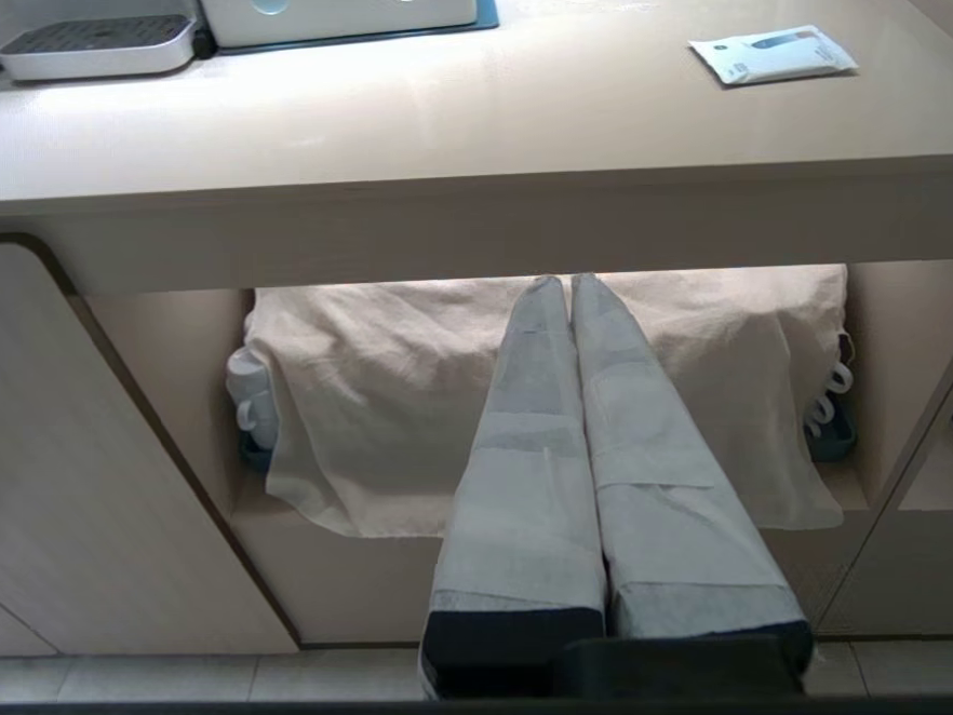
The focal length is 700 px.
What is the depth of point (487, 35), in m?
0.736
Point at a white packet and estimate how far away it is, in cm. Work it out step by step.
Position in the image: (792, 53)
Edge pixels: (709, 65), (839, 46)
Size in pixels = √((839 - 709)² + (65 - 46)²) = 131 px
Real size ≈ 12.3 cm
Depth = focal length · real size / size in pixels = 700 · 12.3 / 131 = 65.7 cm
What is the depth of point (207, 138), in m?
0.607
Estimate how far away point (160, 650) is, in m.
1.159
